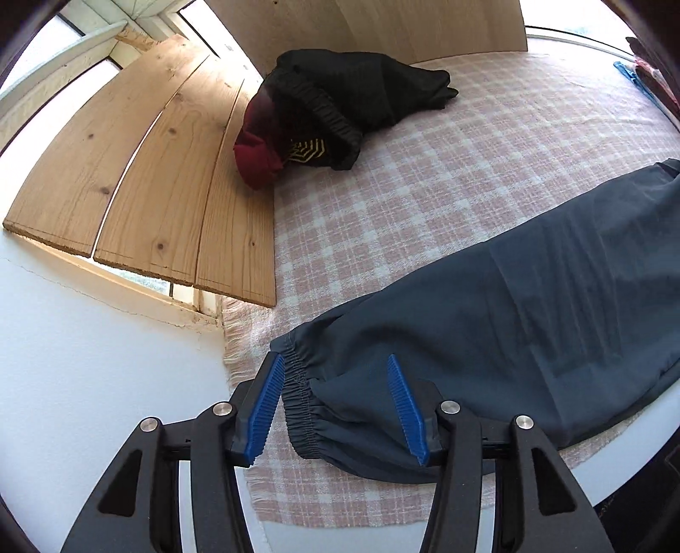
Operator: what is distance of the spot at 426,185 to the camera
I need it in millimeters.
Robot: About 232 mm from the camera.
Operator: How far does the spot at 484,108 lie from the point of view of this shot? I need it in millimeters.
Robot: It's about 232 mm away.
Operator: Looking at this photo, what's the depth of the spot at 309,358? I need it in millimeters.
Robot: I'd estimate 211 mm.
Operator: Tell me how far into the scene the spot at 385,255 sits, measured from the camera. I need it in millimeters.
Robot: That's 230 mm.
Operator: Find the distance between the spot at 290,178 and the camera. I need it in millimeters.
Robot: The camera is 305 mm from the spot at 290,178.
Operator: Could you tell me how far apart the spot at 469,314 and the spot at 309,358 really are? I need it in millimeters.
Robot: The distance is about 132 mm.
Operator: I'm trying to tell which is farther from the camera, the spot at 364,98 or the spot at 469,314.
Robot: The spot at 364,98 is the farther one.
Operator: Roughly how far is the spot at 364,98 from the spot at 484,108 in the actual scene? I need it in millimeters.
Robot: 155 mm or so.
